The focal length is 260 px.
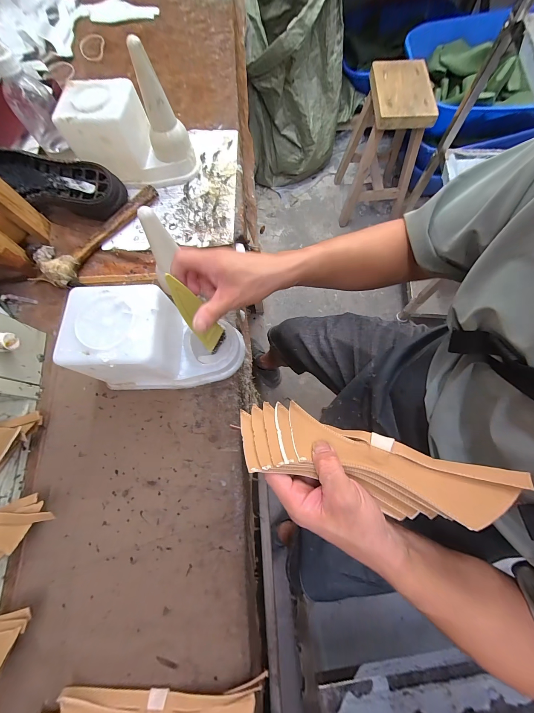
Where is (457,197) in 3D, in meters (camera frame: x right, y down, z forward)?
(0.216, -0.180, 0.290)

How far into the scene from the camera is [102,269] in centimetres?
44.9

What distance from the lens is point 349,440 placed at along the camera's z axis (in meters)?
0.252

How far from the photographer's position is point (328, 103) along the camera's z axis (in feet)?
3.773

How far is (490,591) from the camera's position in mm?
247

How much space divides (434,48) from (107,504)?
6.300 feet

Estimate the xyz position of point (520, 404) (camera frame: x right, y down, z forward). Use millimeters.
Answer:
(233, 44, 235)

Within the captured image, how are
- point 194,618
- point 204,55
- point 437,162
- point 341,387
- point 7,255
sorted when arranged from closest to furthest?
point 194,618, point 7,255, point 341,387, point 204,55, point 437,162

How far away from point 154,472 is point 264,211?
1.347 meters

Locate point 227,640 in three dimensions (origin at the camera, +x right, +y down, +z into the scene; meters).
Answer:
(-0.044, 0.321, 0.290)

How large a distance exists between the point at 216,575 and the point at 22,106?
0.780 m

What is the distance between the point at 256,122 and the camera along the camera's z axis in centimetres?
112.6

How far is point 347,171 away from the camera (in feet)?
4.300

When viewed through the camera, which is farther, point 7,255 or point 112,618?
point 7,255

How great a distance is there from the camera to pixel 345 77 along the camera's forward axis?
117.2cm

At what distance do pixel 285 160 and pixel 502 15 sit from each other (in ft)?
3.339

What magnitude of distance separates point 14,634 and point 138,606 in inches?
4.51

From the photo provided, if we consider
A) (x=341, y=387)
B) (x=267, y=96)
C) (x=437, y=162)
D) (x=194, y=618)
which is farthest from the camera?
(x=267, y=96)

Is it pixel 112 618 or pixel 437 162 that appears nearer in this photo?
pixel 112 618

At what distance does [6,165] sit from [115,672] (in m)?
0.736

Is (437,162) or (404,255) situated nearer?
(404,255)

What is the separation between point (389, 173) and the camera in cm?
130.8

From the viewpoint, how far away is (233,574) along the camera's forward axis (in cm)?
31.0
